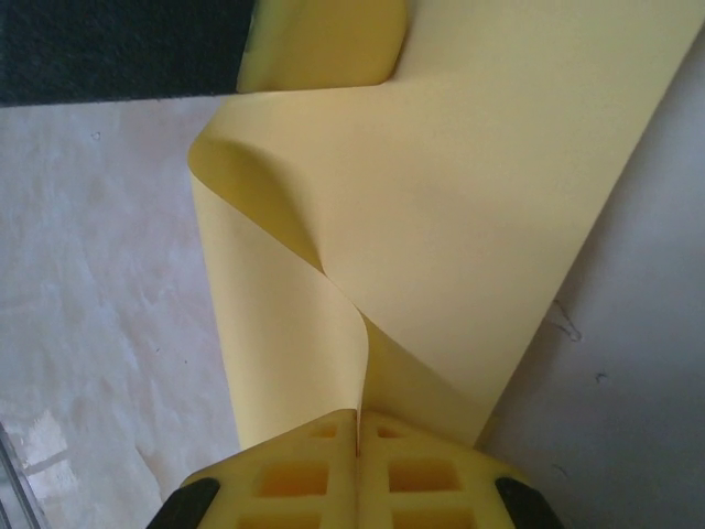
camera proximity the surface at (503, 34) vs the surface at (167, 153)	surface at (503, 34)
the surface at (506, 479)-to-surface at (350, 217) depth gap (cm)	3.5
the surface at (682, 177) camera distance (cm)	6.3
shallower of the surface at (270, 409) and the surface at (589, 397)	surface at (589, 397)
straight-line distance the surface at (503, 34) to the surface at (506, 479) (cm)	7.5
